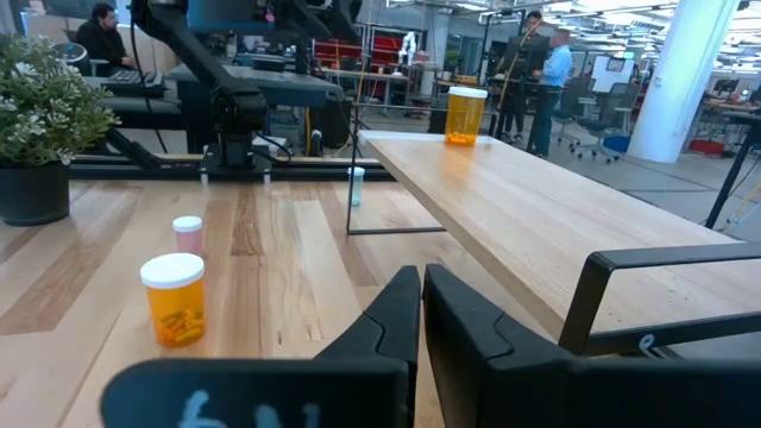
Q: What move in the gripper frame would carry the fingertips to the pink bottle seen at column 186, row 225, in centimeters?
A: left by 21.2, then down by 8.9, then forward by 26.7
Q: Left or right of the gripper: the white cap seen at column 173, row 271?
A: left
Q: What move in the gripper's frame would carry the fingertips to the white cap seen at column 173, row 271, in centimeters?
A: left by 17.5, then down by 9.0, then forward by 16.9
